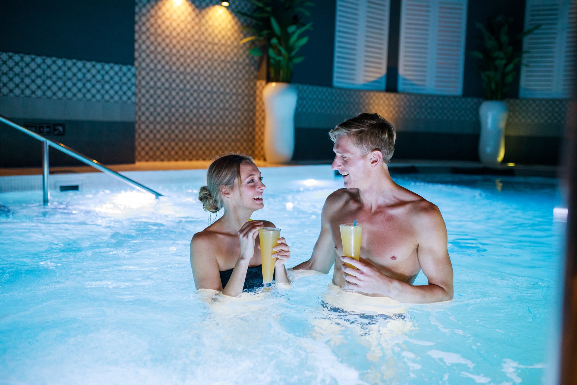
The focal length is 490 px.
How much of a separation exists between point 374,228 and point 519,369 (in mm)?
870

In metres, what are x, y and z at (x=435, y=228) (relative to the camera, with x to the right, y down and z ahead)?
(0.61, 0.15, 2.04)

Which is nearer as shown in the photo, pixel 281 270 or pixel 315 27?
pixel 281 270

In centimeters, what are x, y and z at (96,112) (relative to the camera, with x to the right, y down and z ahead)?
(-323, -135, 823)

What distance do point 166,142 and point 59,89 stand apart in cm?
213

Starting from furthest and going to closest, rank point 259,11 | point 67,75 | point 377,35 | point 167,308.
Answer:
point 377,35
point 259,11
point 67,75
point 167,308

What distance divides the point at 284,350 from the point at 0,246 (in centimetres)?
289

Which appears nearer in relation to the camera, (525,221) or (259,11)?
(525,221)

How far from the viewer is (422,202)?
216 centimetres

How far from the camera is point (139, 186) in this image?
5633 mm

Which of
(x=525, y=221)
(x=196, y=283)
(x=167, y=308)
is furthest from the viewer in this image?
(x=525, y=221)

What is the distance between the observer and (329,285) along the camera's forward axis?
102 inches

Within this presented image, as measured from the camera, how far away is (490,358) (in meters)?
2.24

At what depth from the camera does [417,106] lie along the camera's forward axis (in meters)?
11.8

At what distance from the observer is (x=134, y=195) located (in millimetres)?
6512

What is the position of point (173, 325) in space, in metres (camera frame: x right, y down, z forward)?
(-0.60, 0.69, 2.54)

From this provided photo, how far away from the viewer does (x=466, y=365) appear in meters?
2.16

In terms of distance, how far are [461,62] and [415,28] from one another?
56.9 inches

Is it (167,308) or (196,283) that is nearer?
(196,283)

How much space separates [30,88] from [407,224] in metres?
7.28

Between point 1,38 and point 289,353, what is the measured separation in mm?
7254

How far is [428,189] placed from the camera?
25.6ft

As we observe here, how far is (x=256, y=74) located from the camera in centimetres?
1020
